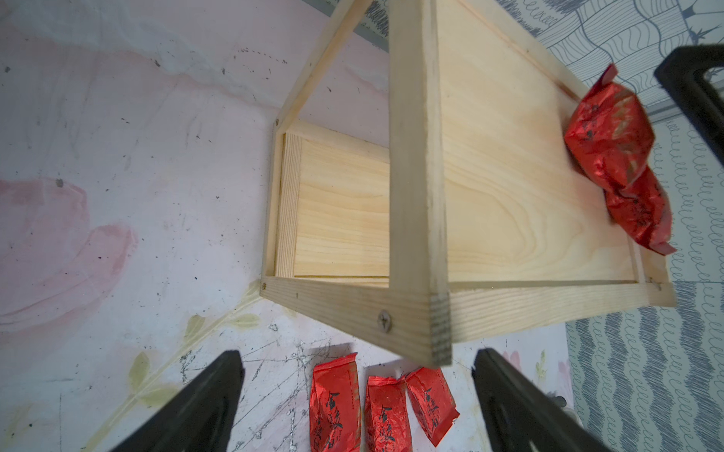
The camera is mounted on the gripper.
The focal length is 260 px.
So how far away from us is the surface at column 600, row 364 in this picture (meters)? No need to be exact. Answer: 0.62 m.
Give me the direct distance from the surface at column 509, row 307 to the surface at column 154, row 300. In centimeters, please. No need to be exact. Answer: About 27 cm, straight-line.
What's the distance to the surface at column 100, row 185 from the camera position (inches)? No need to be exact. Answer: 8 in.
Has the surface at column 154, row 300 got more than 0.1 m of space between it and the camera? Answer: yep
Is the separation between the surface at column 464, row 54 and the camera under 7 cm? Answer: nope
